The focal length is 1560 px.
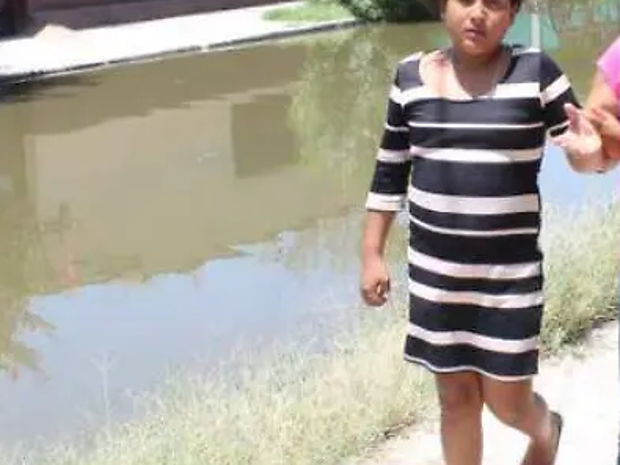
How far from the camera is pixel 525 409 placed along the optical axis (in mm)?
4038

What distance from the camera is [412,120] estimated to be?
387 centimetres

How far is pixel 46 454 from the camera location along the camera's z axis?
230 inches

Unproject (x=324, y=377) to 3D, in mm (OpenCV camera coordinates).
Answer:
(54, 511, 5603)

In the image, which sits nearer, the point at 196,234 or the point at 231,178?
the point at 196,234

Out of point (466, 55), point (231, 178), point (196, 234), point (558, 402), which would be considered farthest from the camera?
point (231, 178)

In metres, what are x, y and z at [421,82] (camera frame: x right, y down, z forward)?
(0.28, -0.37, 3.88)

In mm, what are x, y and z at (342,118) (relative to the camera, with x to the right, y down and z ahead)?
(302, -1039, 14330)

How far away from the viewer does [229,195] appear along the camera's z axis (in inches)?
435

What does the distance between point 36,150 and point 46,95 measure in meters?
3.46

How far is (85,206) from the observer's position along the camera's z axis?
35.4 ft

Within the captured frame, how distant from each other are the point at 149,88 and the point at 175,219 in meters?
6.57

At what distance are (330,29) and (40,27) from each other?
4032 mm

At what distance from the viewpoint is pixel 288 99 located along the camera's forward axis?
1564 centimetres

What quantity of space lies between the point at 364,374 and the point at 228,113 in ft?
31.2

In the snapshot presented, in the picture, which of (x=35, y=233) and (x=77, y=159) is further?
(x=77, y=159)

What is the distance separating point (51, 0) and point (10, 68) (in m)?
4.31

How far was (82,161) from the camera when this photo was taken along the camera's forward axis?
40.8 ft

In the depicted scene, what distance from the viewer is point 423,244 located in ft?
12.7

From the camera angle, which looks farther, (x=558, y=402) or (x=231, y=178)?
(x=231, y=178)

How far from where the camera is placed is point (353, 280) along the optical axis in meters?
8.48

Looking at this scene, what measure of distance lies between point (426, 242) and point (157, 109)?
37.7ft

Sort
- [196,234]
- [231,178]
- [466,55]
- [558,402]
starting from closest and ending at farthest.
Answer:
[466,55] < [558,402] < [196,234] < [231,178]
